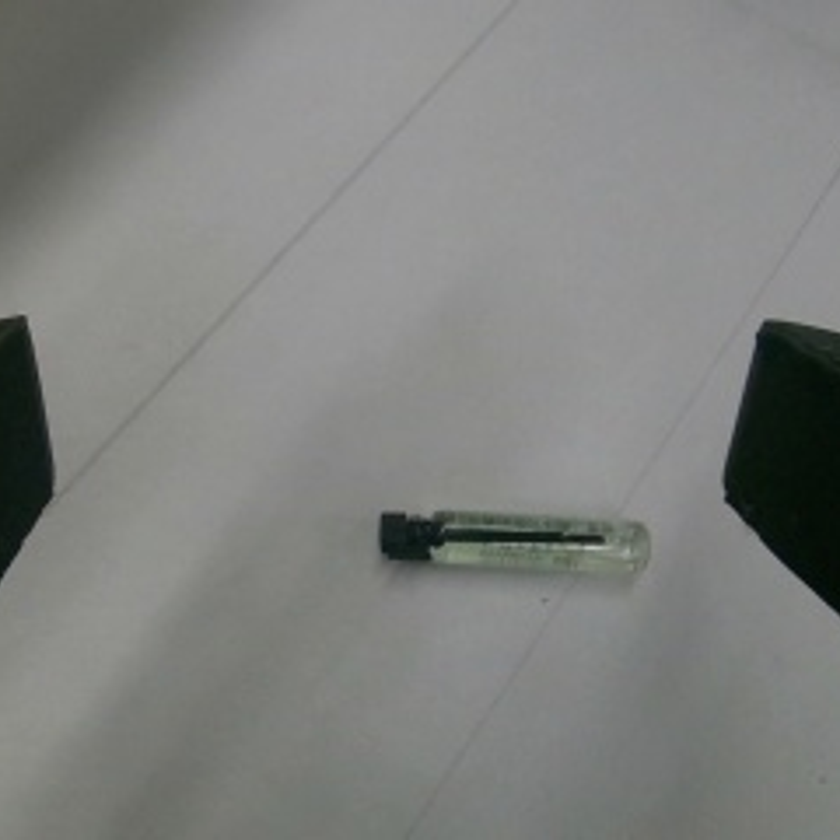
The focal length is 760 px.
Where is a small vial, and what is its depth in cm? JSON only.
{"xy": [456, 537], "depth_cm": 14.8}
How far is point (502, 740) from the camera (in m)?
0.14
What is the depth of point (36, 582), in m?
0.15
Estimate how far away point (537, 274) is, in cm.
17.5
